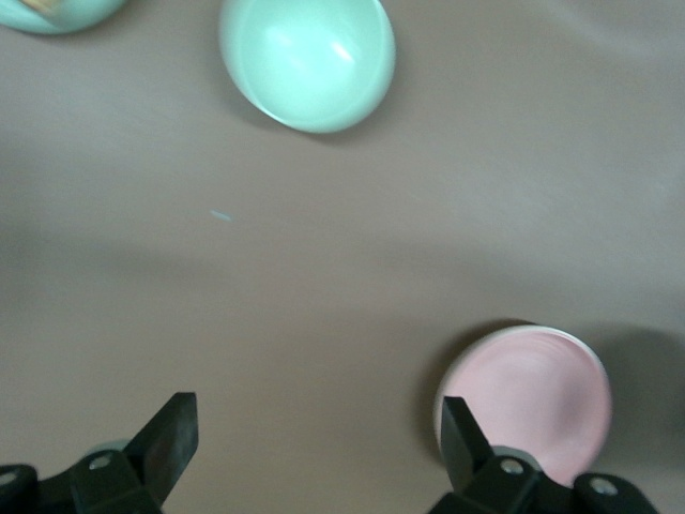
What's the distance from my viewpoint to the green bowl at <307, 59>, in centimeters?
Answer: That's 38.6 centimeters.
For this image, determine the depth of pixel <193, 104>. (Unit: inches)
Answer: It's 15.6 inches away.
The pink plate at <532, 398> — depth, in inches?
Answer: Estimated at 18.2 inches.
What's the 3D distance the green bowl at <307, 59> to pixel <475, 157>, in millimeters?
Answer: It's about 194 millimeters.
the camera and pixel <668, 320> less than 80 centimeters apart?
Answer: yes
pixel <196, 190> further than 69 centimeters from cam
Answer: no
